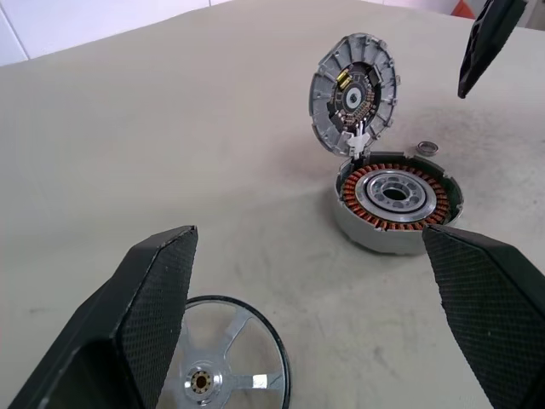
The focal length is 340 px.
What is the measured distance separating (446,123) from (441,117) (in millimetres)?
12

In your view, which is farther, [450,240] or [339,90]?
[339,90]

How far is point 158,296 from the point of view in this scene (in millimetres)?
71

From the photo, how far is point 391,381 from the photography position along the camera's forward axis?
6.91 inches

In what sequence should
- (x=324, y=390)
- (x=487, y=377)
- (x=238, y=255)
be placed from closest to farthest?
1. (x=487, y=377)
2. (x=324, y=390)
3. (x=238, y=255)

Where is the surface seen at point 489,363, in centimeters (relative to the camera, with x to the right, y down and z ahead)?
(4.8, 3.4, 7.2)

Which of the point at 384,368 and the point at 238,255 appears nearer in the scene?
the point at 384,368

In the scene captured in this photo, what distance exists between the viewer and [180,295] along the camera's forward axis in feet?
0.286

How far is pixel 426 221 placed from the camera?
0.734ft

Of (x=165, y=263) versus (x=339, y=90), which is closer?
(x=165, y=263)

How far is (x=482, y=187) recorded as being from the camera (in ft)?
0.914

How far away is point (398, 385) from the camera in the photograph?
0.571 ft

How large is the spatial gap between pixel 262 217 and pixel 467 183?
0.180 metres

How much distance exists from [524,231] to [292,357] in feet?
0.648

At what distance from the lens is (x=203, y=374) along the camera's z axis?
0.556ft

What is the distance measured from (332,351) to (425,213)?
0.113m

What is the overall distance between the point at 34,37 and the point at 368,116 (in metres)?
0.569

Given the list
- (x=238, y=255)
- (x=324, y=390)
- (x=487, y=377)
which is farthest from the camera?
(x=238, y=255)

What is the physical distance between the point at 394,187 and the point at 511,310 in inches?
7.69

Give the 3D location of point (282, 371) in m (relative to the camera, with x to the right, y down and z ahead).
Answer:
(0.004, 0.087, 0.175)

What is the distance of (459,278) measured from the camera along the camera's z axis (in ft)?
0.275

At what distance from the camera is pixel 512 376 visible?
0.215 ft

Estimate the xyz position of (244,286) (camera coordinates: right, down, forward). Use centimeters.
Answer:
(-1.9, 5.1, 21.7)
